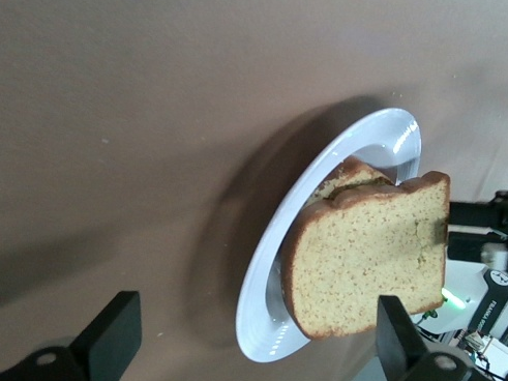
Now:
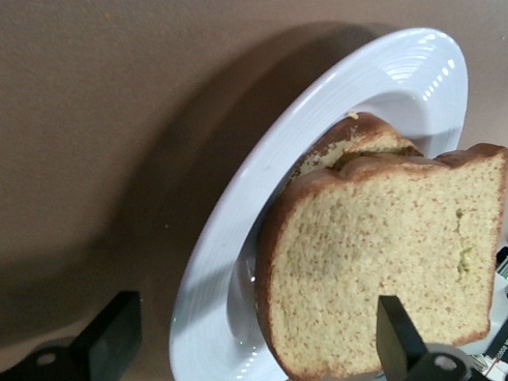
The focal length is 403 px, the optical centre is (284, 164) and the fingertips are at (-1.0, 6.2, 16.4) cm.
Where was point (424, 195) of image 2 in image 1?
[390, 213]
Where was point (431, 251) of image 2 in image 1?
[398, 249]
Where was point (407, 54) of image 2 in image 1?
[375, 126]
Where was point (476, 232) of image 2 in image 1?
[429, 234]
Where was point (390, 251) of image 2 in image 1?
[369, 251]
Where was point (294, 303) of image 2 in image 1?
[307, 289]
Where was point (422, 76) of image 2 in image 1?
[388, 134]
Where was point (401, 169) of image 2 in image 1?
[373, 198]
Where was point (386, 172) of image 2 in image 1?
[363, 201]
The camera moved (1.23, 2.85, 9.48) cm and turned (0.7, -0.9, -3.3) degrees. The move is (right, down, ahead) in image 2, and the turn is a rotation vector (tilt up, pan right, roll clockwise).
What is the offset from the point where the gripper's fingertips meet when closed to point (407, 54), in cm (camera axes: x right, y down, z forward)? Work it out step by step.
Same point in image 1: (375, 126)
Lens distortion: small
Corrected for the turn = (375, 126) rotated by (-0.7, 0.9, 3.3) degrees = (383, 136)
Parallax in y = 136 − 54 = 82 px
Pixels from centre = 136 − 164 = -28 px
Depth = (focal length × move down − pixels from centre × move ahead) / parallax = (403 × 2.85 − (-28) × 9.48) / 82 = (1148.55 − (-265.44)) / 82 = 1413.99 / 82 = 17.2 cm
Right of the camera = (x − centre x) × depth / focal length = (407 − 284) × 17.2 / 403 = 5.2 cm
Down from the camera = (y − centre y) × depth / focal length = (54 − 164) × 17.2 / 403 = -4.7 cm
From the fingertips = (right, down, depth) − fingertips = (5.2, -4.7, 17.2) − (-1.0, 6.2, 16.4) = (6.2, -10.9, 0.8) cm
Would closing now pinch that exact spot? no
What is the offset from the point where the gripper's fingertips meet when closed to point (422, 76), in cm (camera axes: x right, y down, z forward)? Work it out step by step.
Same point in image 1: (388, 134)
Lens distortion: small
Corrected for the turn = (388, 134) rotated by (-0.7, 0.9, 3.3) degrees = (396, 145)
Parallax in y = 145 − 76 = 69 px
Pixels from centre = 145 − 164 = -19 px
Depth = (focal length × move down − pixels from centre × move ahead) / parallax = (403 × 2.85 − (-19) × 9.48) / 69 = (1148.55 − (-180.12)) / 69 = 1328.67 / 69 = 19.3 cm
Right of the camera = (x − centre x) × depth / focal length = (422 − 284) × 19.3 / 403 = 6.6 cm
Down from the camera = (y − centre y) × depth / focal length = (76 − 164) × 19.3 / 403 = -4.2 cm
From the fingertips = (right, down, depth) − fingertips = (6.6, -4.2, 19.3) − (-1.0, 6.2, 16.4) = (7.6, -10.4, 2.9) cm
Would closing now pinch that exact spot? no
